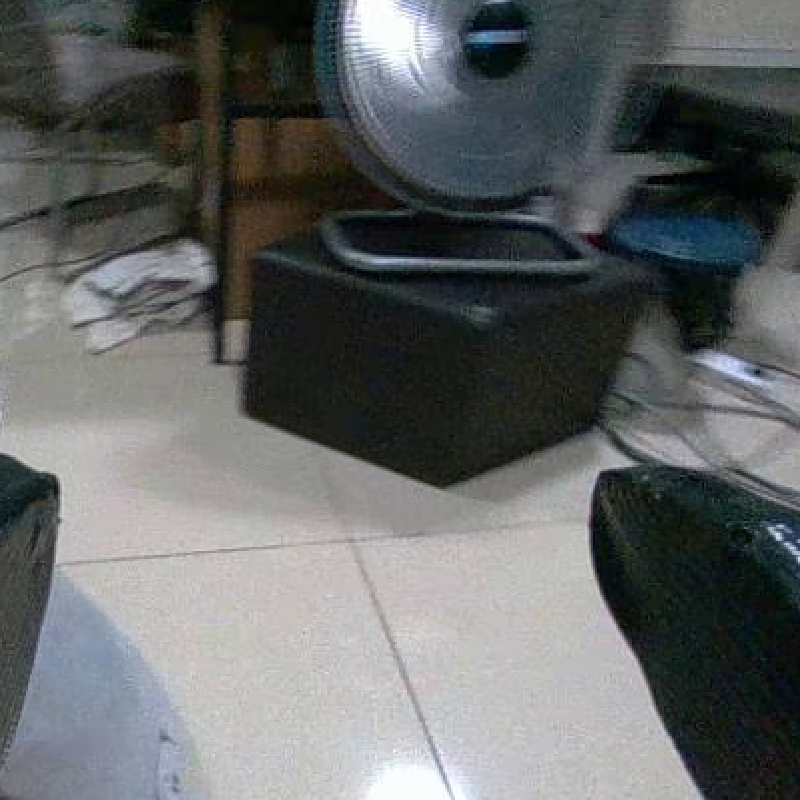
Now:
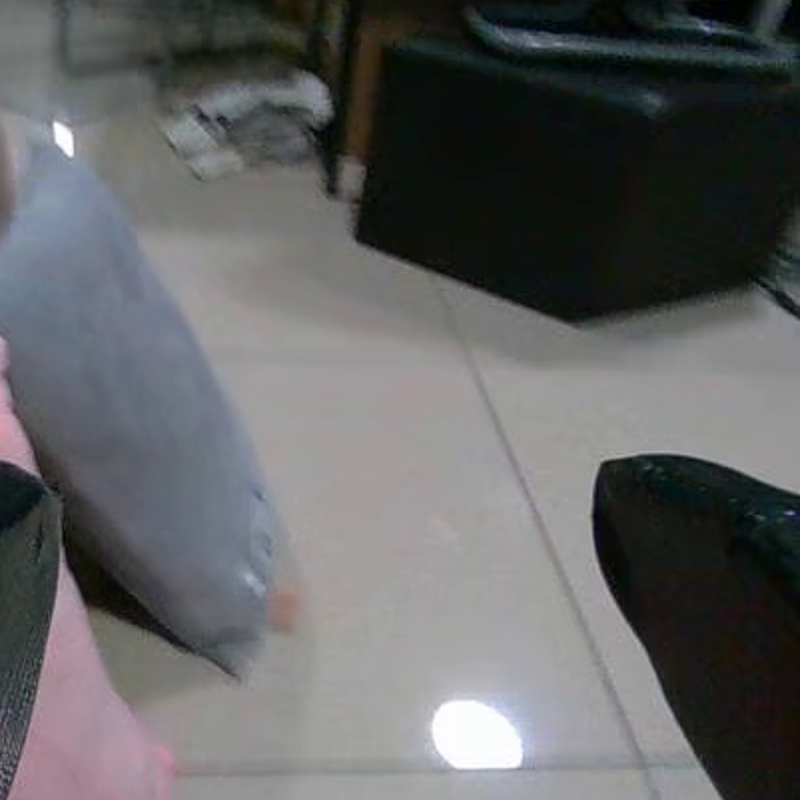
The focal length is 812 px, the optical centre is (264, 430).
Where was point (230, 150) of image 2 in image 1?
[121, 317]
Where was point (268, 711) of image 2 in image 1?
out of view
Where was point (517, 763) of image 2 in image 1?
out of view
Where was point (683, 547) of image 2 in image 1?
on the gripper
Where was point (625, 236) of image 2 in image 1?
[473, 415]
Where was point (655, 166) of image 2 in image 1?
[490, 361]
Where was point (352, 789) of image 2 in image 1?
out of view
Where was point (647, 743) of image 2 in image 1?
out of view
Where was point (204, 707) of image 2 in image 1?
out of view
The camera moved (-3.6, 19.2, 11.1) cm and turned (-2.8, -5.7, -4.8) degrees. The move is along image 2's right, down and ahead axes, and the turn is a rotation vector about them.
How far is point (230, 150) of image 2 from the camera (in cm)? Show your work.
In image 1: (121, 317)
Lens distortion: small
Corrected for the turn = (121, 317) rotated by (2.8, 5.7, 4.8) degrees = (214, 270)
Shift in y = 270 - 150 = 120 px
Pixels from centre = 270 - 430 = -160 px
Depth = (focal length · move down - pixels from centre · move ahead) / shift = (812 · 19.2 - (-160) · 11.1) / 120 = (15590.4 - (-1776)) / 120 = 17366.4 / 120 = 144.7 cm
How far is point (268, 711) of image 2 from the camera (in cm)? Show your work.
In image 1: out of view, so can't triangulate
Depth by eye ≈ 64.1 cm
